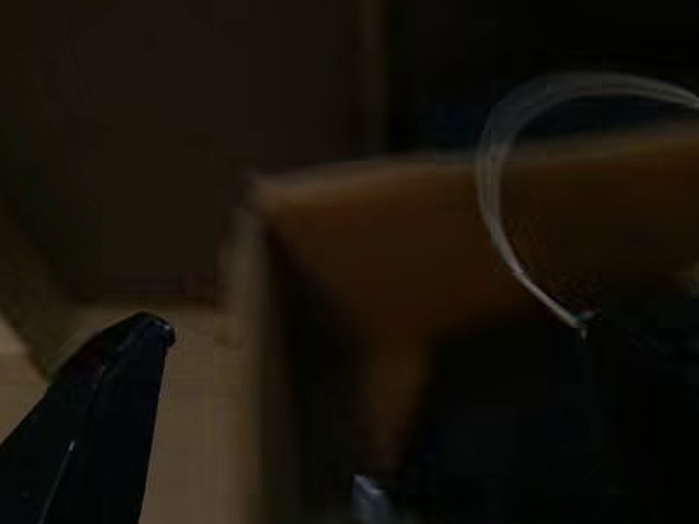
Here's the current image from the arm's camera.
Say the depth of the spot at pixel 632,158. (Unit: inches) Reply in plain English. 14.0 in from the camera.
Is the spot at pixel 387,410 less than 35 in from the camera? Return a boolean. true
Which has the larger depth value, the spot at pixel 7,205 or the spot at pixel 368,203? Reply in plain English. The spot at pixel 7,205 is the more distant one.
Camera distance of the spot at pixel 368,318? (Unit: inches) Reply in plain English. It's about 17.7 in away.
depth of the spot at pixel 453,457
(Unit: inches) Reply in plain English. Roughly 14.6 in from the viewpoint.
